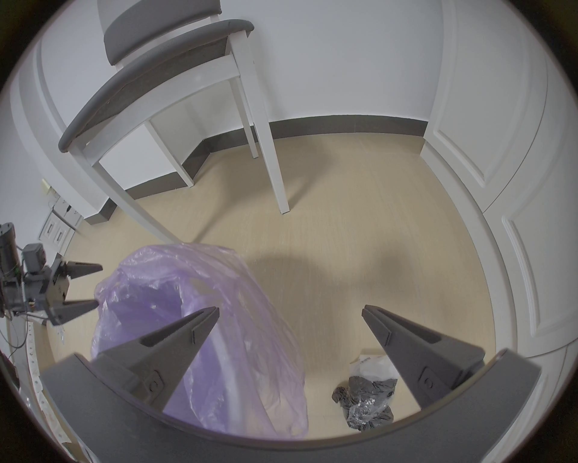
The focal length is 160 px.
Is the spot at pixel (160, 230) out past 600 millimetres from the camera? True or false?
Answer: False
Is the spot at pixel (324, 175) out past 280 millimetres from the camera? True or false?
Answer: True
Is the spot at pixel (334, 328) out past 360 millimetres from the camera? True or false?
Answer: False
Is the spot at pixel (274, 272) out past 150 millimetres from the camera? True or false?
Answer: True
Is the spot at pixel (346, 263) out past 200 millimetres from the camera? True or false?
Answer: True
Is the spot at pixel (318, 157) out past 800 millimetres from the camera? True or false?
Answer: False
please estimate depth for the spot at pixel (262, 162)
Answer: It's 629 millimetres away.
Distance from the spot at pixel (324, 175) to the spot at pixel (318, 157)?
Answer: My estimate is 120 millimetres.
